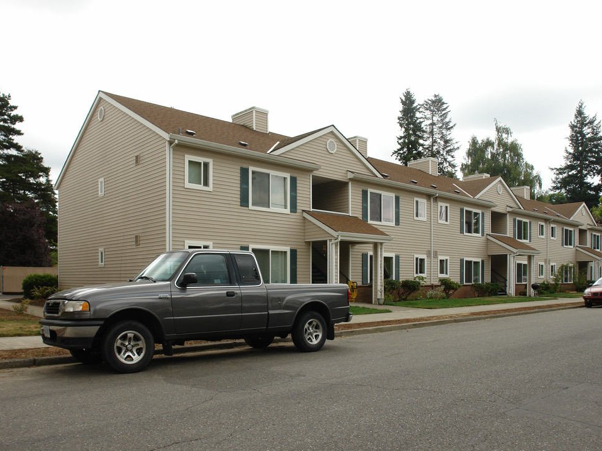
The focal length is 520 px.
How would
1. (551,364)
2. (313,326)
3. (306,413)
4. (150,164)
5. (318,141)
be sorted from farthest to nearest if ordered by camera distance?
(318,141), (150,164), (313,326), (551,364), (306,413)

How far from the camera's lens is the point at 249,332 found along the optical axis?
30.0 feet

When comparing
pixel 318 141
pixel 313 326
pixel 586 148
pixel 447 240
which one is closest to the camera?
pixel 313 326

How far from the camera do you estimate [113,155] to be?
2116 cm

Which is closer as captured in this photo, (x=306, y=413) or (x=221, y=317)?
(x=306, y=413)

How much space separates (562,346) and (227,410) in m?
7.81

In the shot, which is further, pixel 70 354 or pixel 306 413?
pixel 70 354

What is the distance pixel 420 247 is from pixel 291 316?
19.3 m

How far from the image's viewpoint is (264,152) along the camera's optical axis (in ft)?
66.6

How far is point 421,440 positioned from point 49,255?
143ft

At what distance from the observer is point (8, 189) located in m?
50.3

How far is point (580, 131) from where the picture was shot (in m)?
77.9

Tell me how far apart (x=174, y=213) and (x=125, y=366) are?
33.5 ft

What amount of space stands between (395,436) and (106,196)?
19.2 metres

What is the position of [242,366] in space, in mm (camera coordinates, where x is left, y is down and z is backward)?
(939, 2266, -8369)

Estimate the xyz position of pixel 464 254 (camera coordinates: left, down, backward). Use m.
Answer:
(-9.78, 1.71, -31.04)

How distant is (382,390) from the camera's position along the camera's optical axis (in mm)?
6472

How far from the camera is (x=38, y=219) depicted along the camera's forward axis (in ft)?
128

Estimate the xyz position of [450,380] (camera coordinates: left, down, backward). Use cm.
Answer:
(-204, 212, -708)

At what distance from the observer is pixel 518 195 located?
46.0 metres

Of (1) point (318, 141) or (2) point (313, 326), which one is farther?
(1) point (318, 141)

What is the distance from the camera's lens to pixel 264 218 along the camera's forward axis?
65.6 feet

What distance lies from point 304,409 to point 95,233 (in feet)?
60.6
